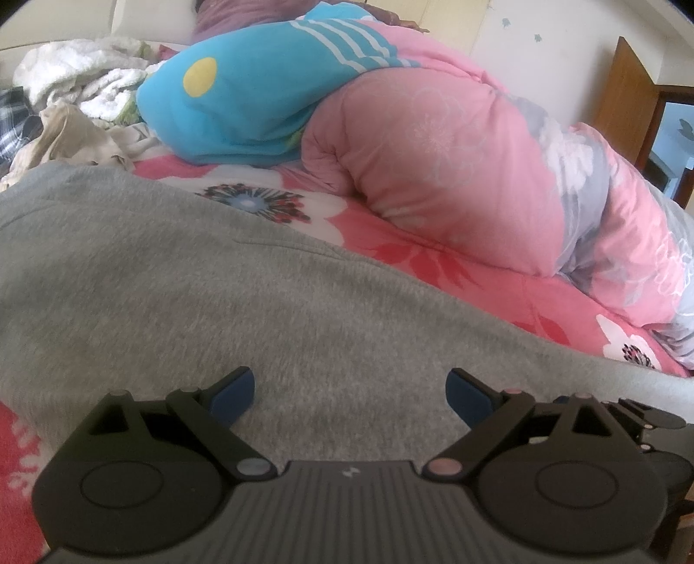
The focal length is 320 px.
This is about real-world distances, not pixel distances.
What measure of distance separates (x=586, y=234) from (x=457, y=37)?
5.956 ft

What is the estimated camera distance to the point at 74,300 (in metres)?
0.126

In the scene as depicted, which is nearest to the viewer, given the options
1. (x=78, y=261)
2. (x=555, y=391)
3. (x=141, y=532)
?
(x=141, y=532)

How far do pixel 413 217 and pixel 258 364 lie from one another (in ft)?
0.911

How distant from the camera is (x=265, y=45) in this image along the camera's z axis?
29.8cm

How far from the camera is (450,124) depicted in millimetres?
322

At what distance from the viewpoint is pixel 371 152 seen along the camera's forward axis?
0.351m

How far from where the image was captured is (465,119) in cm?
32.6

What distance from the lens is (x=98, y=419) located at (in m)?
0.065

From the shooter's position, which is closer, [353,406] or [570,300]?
[353,406]

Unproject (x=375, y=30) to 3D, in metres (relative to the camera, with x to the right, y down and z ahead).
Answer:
(0.034, -0.338, 0.311)

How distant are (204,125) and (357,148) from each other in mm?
198

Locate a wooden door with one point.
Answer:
(624, 104)

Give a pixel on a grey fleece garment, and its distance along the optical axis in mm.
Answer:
(173, 295), 168 mm

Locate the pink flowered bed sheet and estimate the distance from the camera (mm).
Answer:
(433,256), 374 mm

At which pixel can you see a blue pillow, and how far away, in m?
[242,109], 0.325 m

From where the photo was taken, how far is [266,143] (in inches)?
14.63

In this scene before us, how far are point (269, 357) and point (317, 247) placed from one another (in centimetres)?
11.7

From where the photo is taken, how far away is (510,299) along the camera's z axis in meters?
0.352

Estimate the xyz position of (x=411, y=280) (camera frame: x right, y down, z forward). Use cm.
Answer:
(5.2, -1.2, 26.6)

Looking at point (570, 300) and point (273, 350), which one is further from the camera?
point (570, 300)
